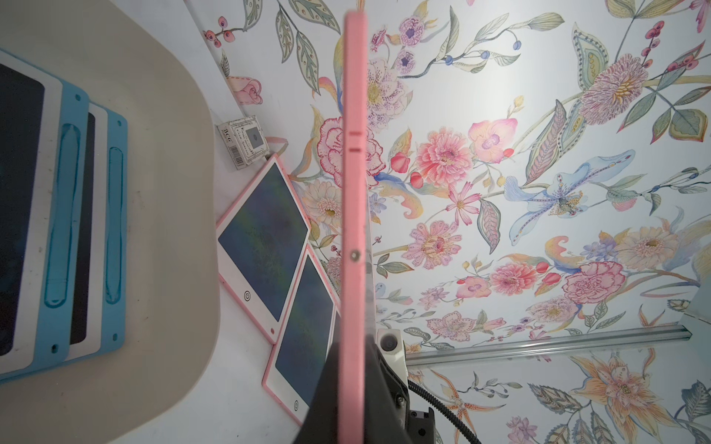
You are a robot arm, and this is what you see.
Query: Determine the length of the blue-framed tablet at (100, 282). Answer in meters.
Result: 0.186 meters end to end.
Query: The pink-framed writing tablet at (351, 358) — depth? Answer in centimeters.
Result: Estimated at 6.4 centimeters.
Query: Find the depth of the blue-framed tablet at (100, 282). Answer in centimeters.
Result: It's roughly 18.6 centimeters from the lens.
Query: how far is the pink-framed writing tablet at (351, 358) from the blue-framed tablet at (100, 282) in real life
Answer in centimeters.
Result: I get 22.4 centimeters.
